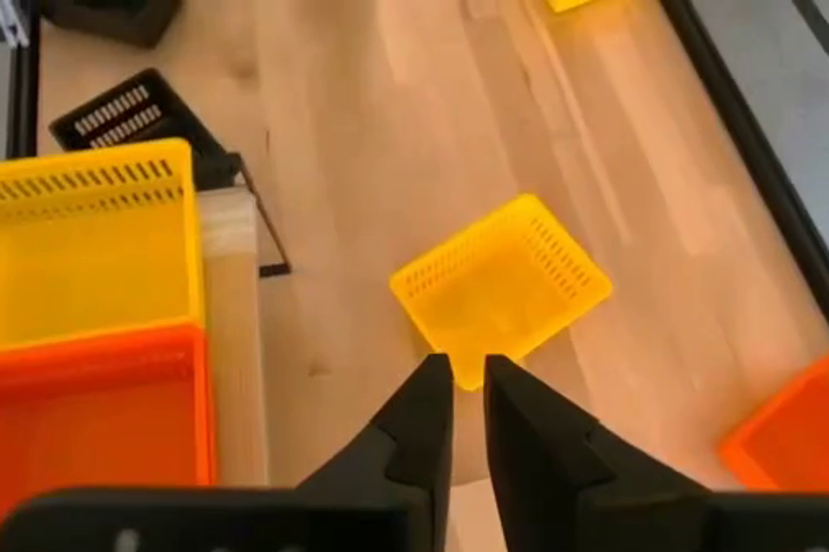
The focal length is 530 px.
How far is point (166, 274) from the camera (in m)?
0.331
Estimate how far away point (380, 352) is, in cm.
47.1
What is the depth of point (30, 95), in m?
0.560
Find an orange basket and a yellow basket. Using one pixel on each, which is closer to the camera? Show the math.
Orange basket: at (86, 411), depth ≈ 29.8 cm
Yellow basket: at (500, 287), depth ≈ 49.4 cm
Depths: 29.8 < 49.4
Closer to the camera: orange basket
